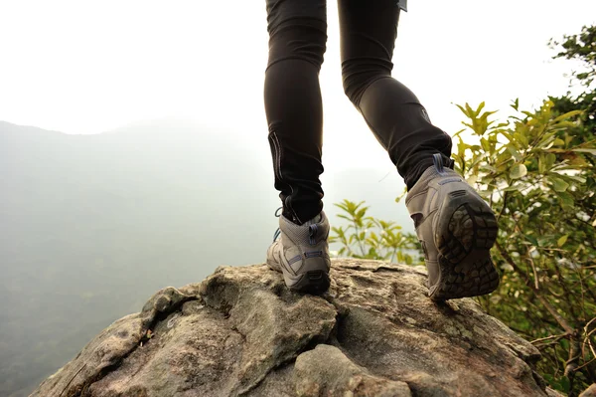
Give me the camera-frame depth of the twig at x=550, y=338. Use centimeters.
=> Measured from the camera, the twig at x=550, y=338 is 90.6 centimeters away.
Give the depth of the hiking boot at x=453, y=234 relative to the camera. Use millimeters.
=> Seen from the camera, the hiking boot at x=453, y=234 lies at a depth of 552 millimeters.
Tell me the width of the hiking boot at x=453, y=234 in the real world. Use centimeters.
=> The estimated width of the hiking boot at x=453, y=234 is 11.4 centimeters.
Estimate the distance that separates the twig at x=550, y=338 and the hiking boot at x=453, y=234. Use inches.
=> As the crow flies, the twig at x=550, y=338 to the hiking boot at x=453, y=234 is 22.7 inches.
